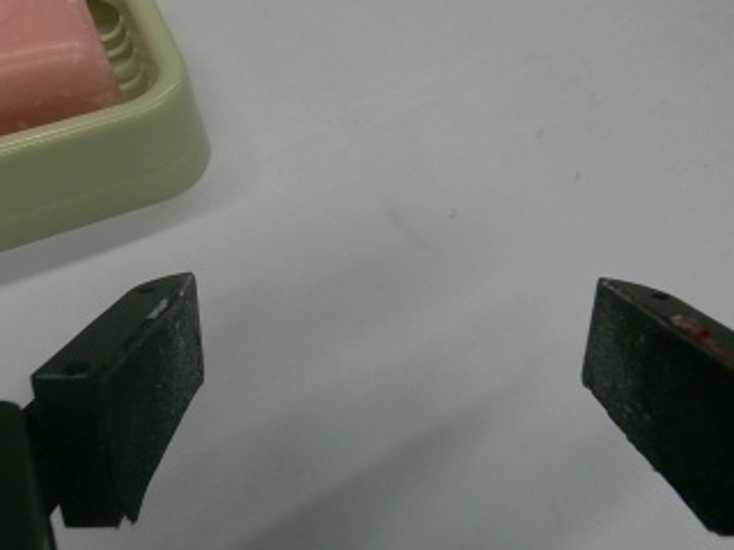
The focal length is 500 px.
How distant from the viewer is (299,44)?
0.197 m

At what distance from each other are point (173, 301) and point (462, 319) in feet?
0.288

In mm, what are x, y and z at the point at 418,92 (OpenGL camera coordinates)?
(19, 70, -192)

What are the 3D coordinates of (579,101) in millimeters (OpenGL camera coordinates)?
(84, 69, -202)

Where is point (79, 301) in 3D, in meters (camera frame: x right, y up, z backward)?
(-0.079, -0.007, -0.133)

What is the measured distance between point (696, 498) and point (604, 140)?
0.495 ft

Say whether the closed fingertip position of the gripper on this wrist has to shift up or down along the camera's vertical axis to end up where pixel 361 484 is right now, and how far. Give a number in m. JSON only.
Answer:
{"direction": "down", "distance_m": 0.043}

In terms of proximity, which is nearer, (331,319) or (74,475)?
(74,475)

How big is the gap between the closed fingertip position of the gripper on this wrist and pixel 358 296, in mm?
32

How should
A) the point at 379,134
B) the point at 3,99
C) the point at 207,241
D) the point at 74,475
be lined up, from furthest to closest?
the point at 379,134
the point at 207,241
the point at 3,99
the point at 74,475

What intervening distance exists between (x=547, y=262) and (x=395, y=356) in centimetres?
6.0

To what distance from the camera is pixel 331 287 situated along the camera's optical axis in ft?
0.477

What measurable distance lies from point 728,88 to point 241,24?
207mm

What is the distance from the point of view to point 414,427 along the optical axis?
12.9 cm

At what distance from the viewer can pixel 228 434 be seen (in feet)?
0.398

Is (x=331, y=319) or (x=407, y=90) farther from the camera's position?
(x=407, y=90)

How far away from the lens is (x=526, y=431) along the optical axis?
0.132 metres

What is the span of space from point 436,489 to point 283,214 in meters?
0.090

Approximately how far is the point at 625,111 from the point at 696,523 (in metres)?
0.150

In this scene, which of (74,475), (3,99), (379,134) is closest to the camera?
(74,475)

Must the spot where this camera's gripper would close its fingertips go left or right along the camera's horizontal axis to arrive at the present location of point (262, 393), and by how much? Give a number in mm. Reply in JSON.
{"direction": "left", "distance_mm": 31}

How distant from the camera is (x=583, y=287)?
15.7 cm

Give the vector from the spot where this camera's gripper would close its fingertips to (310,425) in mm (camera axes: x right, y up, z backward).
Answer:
(-19, -30, -12)

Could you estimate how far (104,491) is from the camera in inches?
2.52

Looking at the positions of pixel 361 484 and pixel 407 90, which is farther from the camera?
pixel 407 90

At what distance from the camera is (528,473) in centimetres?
12.7

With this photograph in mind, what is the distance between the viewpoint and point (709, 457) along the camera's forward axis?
7.0cm
